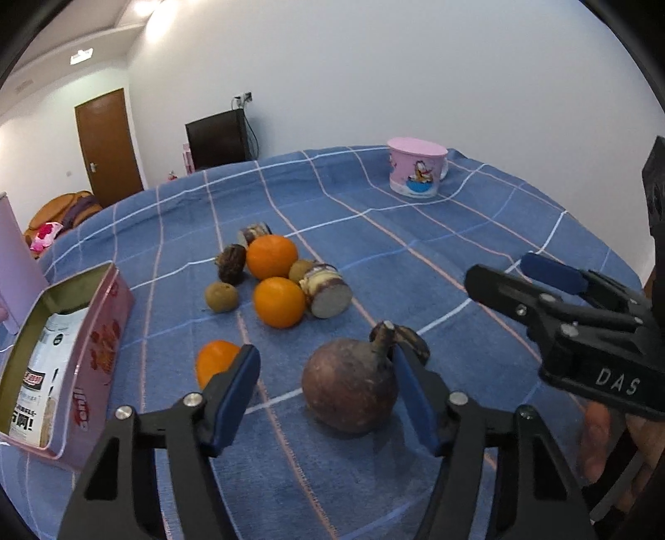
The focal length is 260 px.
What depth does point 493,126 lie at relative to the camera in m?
0.66

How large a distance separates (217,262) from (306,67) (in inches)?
52.79

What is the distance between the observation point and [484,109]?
64.1cm

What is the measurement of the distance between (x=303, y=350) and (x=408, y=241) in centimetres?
16.7

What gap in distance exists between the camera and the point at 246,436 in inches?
4.71

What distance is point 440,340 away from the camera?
0.17 meters

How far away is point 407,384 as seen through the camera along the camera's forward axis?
0.09m

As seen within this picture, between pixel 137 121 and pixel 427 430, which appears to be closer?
pixel 427 430

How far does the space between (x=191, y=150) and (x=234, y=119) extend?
2.295 ft

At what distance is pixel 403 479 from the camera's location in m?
0.10

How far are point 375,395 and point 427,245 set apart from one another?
0.20 m

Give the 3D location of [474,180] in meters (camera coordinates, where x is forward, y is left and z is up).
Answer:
(0.360, -0.257, 0.179)

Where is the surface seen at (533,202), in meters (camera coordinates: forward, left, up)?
(0.273, -0.315, 0.124)

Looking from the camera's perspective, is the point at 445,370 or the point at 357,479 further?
the point at 445,370

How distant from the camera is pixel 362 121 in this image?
1.00 m

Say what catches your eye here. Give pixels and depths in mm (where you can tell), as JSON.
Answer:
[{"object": "open pink tin", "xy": [62, 357]}, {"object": "round purple-brown fruit", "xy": [348, 384], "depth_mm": 102}]

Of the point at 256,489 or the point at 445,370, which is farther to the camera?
the point at 445,370

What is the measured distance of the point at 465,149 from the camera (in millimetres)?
798
